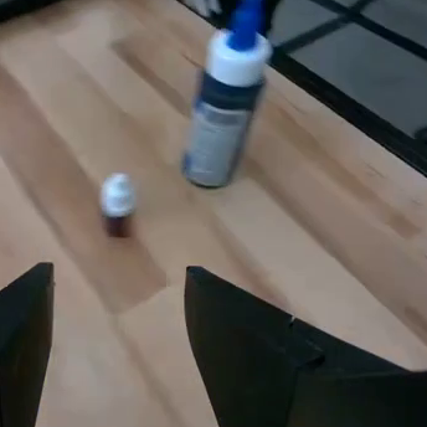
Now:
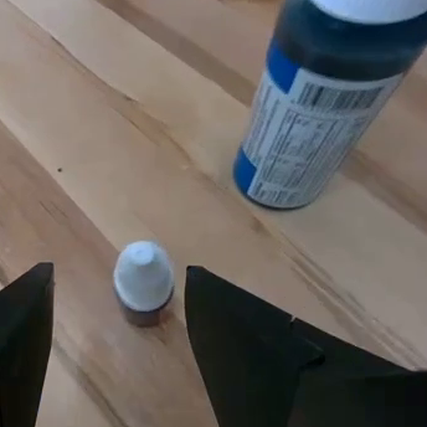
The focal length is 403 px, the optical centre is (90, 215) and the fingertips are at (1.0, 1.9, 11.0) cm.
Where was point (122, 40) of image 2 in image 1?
[128, 80]
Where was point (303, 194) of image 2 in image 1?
[214, 175]
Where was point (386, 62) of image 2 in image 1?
[242, 102]
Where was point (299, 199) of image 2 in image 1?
[213, 179]
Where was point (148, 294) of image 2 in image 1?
[121, 205]
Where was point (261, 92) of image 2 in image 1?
[193, 114]
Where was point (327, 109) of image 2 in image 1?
[218, 124]
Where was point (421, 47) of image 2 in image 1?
[257, 97]
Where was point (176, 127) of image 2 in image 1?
[153, 134]
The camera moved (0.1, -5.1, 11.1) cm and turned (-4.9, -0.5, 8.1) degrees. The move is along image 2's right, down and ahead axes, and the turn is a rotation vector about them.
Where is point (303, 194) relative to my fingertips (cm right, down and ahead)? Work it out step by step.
In image 1: (214, 175)
Lens distortion: small
Corrected for the turn = (214, 175) rotated by (4.9, 0.5, -8.1) degrees = (210, 122)
Shift in x = 210 - 303 = -93 px
Pixels from centre = 210 - 90 = 120 px
Depth = (focal length * move right - pixels from centre * move ahead) / shift = (403 * 0.1 - 120 * 11.1) / (-93) = (40.3 - 1332) / (-93) = -1291.7 / (-93) = 13.9 cm
Right of the camera = (x - centre x) * depth / focal length = (303 - 90) * 13.9 / 403 = 7.3 cm
Down from the camera = (y - centre y) * depth / focal length = (194 - 215) * 13.9 / 403 = -0.7 cm
From the fingertips = (right, down, depth) - fingertips = (7.3, -0.7, 13.9) - (1.0, 1.9, 11.0) = (6.3, -2.6, 2.9) cm
Between the fingers? no
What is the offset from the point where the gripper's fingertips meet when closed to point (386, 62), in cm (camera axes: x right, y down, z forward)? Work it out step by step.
In image 1: (242, 102)
Lens distortion: small
Corrected for the turn = (242, 102) rotated by (4.9, 0.5, -8.1) degrees = (230, 42)
Shift in x = 230 - 386 = -156 px
Pixels from centre = 230 - 90 = 140 px
Depth = (focal length * move right - pixels from centre * move ahead) / shift = (403 * 0.1 - 140 * 11.1) / (-156) = (40.3 - 1554) / (-156) = -1513.7 / (-156) = 9.7 cm
Right of the camera = (x - centre x) * depth / focal length = (386 - 90) * 9.7 / 403 = 7.1 cm
Down from the camera = (y - centre y) * depth / focal length = (62 - 215) * 9.7 / 403 = -3.7 cm
From the fingertips = (right, down, depth) - fingertips = (7.1, -3.7, 9.7) - (1.0, 1.9, 11.0) = (6.1, -5.6, -1.3) cm
Between the fingers? no
